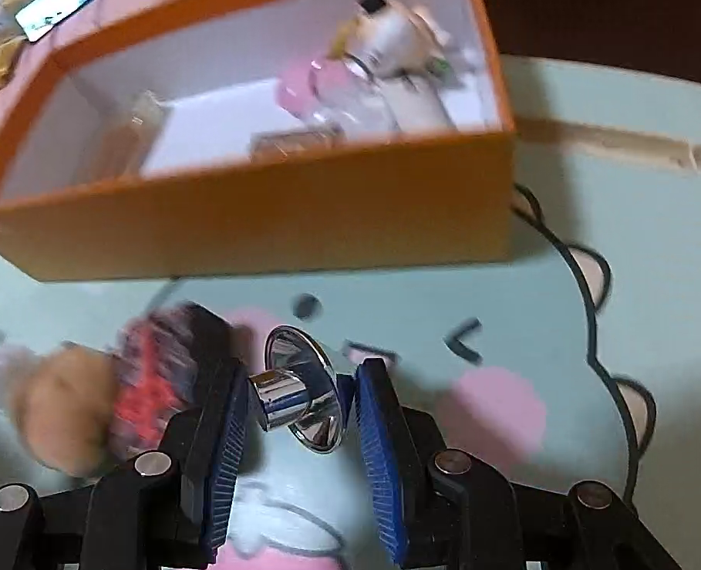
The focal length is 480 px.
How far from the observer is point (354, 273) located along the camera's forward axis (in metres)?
0.177

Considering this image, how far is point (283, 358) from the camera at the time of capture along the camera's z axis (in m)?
0.130

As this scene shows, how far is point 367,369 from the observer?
10.9 centimetres

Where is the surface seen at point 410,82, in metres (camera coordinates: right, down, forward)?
(0.027, -0.085, 0.189)

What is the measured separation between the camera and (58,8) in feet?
1.947

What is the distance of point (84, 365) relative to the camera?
5.87 inches

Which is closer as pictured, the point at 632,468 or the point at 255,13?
the point at 632,468

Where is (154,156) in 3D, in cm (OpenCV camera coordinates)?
(-10.4, -6.9, 23.2)

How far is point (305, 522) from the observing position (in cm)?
13.8

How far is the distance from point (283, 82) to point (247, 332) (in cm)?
12.1

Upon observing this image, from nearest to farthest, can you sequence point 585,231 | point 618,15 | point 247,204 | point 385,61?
1. point 247,204
2. point 585,231
3. point 385,61
4. point 618,15

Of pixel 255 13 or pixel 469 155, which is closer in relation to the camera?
pixel 469 155

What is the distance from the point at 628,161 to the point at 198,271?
18.5 centimetres

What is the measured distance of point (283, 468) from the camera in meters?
0.148

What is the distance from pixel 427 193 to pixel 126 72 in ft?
0.669

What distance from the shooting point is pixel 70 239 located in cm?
16.8

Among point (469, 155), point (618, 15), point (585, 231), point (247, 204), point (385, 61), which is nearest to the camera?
point (469, 155)

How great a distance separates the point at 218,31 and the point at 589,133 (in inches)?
7.24

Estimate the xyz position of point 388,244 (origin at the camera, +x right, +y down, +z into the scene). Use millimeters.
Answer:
(12, -13, 155)

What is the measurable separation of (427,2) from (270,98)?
0.094m

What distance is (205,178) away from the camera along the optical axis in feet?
0.418

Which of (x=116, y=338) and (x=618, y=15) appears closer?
(x=116, y=338)

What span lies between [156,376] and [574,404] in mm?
134
